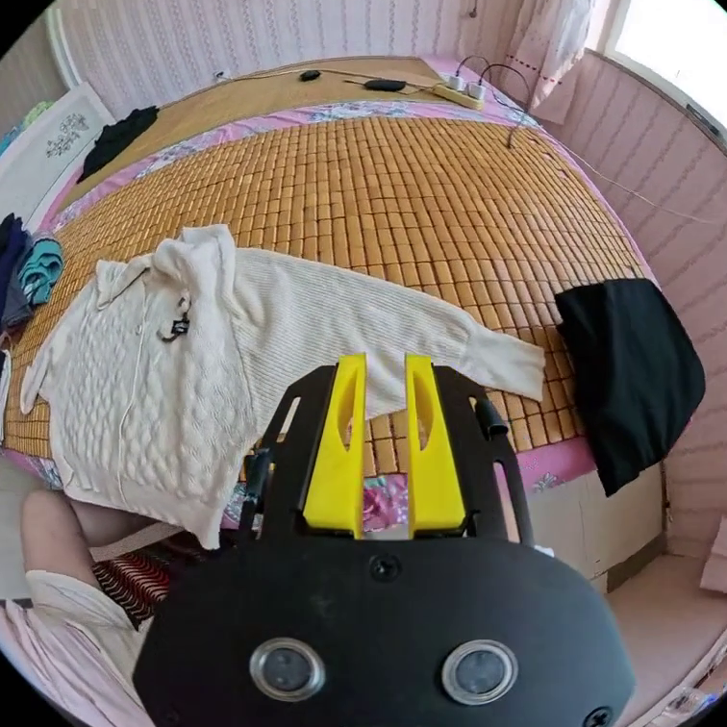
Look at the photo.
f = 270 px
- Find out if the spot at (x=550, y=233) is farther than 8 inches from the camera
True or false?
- True
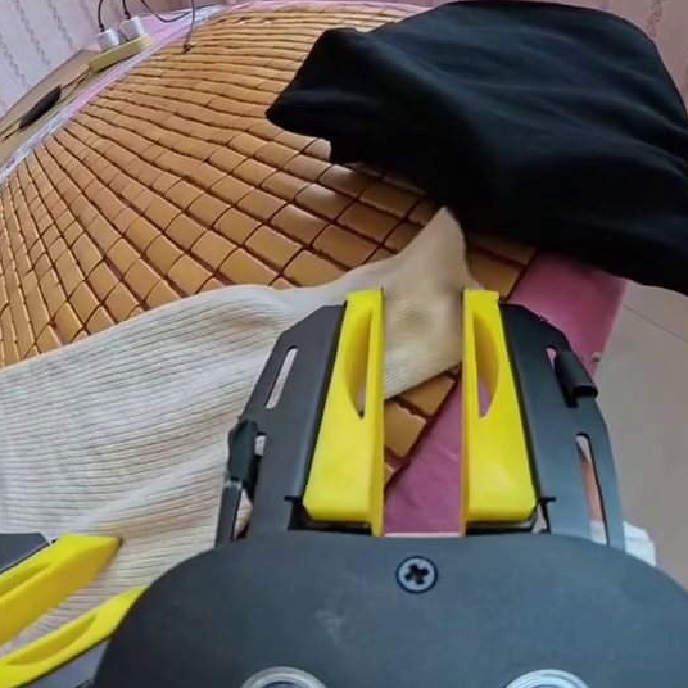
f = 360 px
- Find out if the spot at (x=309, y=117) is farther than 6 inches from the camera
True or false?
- True
